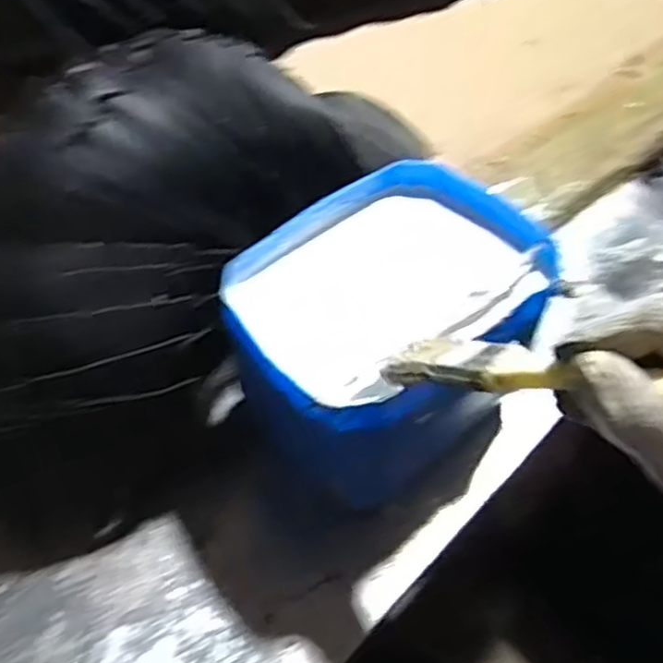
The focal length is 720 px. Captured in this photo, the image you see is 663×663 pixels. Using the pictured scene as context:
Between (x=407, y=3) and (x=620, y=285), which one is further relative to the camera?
(x=407, y=3)

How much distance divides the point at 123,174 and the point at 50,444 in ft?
0.553

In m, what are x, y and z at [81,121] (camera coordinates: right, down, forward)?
(-0.151, -0.127, 0.442)

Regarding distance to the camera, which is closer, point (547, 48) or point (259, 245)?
point (259, 245)

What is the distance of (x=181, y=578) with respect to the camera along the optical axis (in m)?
0.430

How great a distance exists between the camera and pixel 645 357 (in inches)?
11.49

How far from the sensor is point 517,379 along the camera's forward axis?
0.316 metres

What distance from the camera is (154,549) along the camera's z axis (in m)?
0.439

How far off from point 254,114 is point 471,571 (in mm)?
848

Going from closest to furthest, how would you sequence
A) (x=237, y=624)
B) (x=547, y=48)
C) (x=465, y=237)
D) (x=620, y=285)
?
(x=237, y=624) → (x=465, y=237) → (x=620, y=285) → (x=547, y=48)

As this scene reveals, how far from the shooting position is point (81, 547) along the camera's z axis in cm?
43.7

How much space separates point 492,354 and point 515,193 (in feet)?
0.980

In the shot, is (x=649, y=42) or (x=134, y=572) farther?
(x=649, y=42)

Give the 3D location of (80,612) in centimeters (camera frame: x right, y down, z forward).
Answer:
(-14.7, 16.5, 41.2)

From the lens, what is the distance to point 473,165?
707mm

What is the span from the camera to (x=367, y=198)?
48.7 centimetres

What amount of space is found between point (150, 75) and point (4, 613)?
1.135 ft

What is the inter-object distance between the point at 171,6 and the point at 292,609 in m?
0.523

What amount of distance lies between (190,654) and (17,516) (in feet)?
0.444

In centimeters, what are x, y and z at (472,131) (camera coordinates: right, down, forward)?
(13.8, -19.5, 71.6)

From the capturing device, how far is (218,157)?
18.02 inches

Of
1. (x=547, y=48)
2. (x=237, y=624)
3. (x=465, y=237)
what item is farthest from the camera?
(x=547, y=48)

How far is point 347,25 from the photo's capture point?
0.797 meters
